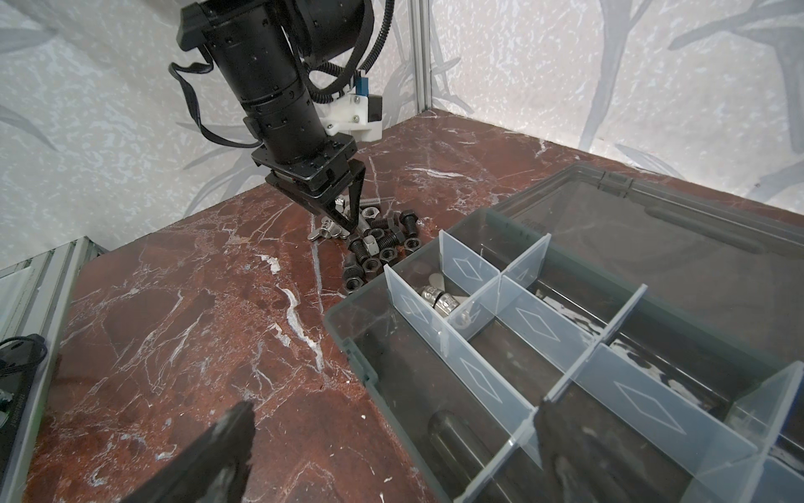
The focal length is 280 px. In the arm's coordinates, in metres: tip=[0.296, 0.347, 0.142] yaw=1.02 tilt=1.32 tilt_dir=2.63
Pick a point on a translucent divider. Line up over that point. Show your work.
Translucent divider: at (465, 266)
Where the gripper would land: (417, 502)
Gap right in the picture ~ 0.059 m
Gap up in the picture ~ 0.151 m
Picture right, in the arm's axes = (cos(yaw), sin(yaw)) = (cos(1.02), sin(1.02)) = (0.523, 0.852)
Picture up, in the arm's axes = (-sin(yaw), cos(yaw)) = (-0.852, 0.523)
Move = gap right * picture right + gap up * picture up = 0.059 * (0.523, 0.852) + 0.151 * (-0.852, 0.523) = (-0.098, 0.129) m
Target = tip + move = (0.296, 0.347) + (-0.098, 0.129) = (0.198, 0.476) m
Length of the move = sqrt((-0.098)**2 + 0.129**2) = 0.162 m
Lined up before moving (within 0.02 m)? 0.162 >= 0.02, so no
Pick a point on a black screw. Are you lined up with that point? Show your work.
Black screw: at (408, 219)
Where the gripper would land: (417, 502)
Gap right in the picture ~ 0.011 m (as if seen from straight overhead; perspective puts the point's pixel left of the landing spot)
Gap up in the picture ~ 0.258 m
Picture right, in the arm's axes = (cos(yaw), sin(yaw)) = (cos(1.02), sin(1.02)) = (0.523, 0.852)
Picture up, in the arm's axes = (-sin(yaw), cos(yaw)) = (-0.852, 0.523)
Move = gap right * picture right + gap up * picture up = 0.011 * (0.523, 0.852) + 0.258 * (-0.852, 0.523) = (-0.214, 0.144) m
Target = tip + move = (0.296, 0.347) + (-0.214, 0.144) = (0.082, 0.491) m
Length of the move = sqrt((-0.214)**2 + 0.144**2) = 0.258 m
Lined up (within 0.02 m)? 0.258 >= 0.02, so no
